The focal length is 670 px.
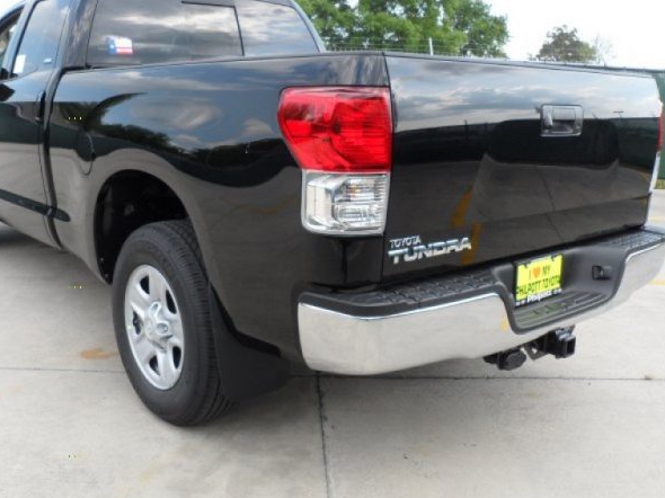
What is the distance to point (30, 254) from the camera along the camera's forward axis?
559 cm

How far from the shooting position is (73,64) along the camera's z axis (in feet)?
11.0

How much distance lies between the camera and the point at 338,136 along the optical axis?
198cm

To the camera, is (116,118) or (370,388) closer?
(116,118)

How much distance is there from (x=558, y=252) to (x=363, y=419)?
110 centimetres

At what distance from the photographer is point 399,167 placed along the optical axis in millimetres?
2060

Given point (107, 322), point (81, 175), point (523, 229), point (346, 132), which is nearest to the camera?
point (346, 132)

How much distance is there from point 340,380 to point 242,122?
65.2 inches

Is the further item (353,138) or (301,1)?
(301,1)

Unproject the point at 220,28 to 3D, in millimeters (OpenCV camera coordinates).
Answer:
(-673, -1321, 3959)

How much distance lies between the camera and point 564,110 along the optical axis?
2550 mm

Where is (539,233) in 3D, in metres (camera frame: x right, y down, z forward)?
(0.79, -0.06, 2.62)

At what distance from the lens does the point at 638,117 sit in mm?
2924

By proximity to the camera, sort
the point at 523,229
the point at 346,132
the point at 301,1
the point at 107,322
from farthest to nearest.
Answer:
the point at 301,1 → the point at 107,322 → the point at 523,229 → the point at 346,132

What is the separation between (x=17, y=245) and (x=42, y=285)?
1396mm

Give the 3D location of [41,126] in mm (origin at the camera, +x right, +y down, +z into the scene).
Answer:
(-1531, -642, 3432)

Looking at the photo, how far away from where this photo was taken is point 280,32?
433 cm

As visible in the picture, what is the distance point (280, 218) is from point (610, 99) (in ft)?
5.00

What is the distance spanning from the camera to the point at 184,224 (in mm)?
2712

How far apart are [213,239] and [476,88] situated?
104 centimetres

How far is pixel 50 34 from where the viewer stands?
12.2 feet

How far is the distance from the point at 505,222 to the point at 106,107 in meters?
1.74
